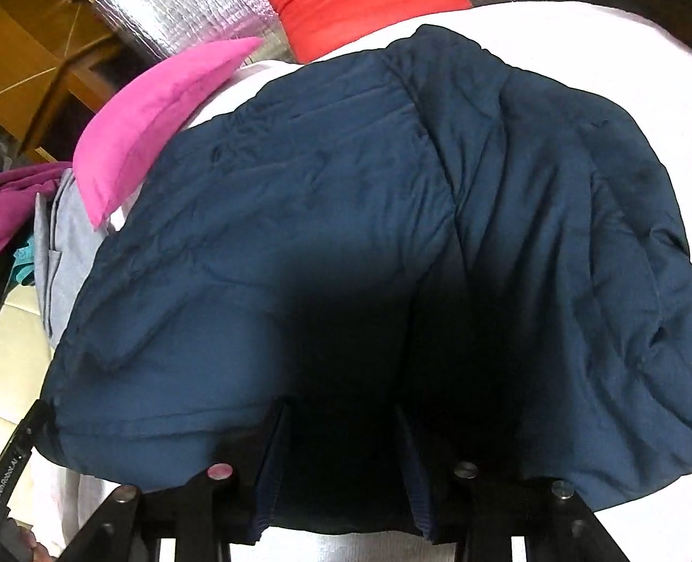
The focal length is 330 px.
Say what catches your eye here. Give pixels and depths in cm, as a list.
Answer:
- dark navy quilted padded jacket [388, 246]: 12.9 cm

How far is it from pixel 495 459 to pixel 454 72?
20.3cm

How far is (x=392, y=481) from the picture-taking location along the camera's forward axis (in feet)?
0.31

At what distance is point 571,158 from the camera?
4.20 inches

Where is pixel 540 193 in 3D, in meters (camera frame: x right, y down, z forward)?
(0.075, -0.036, 0.109)

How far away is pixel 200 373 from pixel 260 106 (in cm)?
20.5

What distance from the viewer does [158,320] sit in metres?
0.15

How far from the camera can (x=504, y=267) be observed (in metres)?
0.11

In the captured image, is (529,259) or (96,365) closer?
(529,259)

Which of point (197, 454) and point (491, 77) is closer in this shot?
point (197, 454)

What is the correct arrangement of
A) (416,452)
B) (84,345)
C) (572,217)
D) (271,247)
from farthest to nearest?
1. (84,345)
2. (271,247)
3. (572,217)
4. (416,452)

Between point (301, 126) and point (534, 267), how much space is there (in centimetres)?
16.2

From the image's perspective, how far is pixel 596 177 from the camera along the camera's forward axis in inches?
3.90

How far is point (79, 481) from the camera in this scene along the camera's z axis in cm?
22.1

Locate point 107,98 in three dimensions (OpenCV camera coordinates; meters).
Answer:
(-0.639, -0.530, 0.625)

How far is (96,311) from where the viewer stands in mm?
188

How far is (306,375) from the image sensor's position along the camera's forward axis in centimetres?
11.6
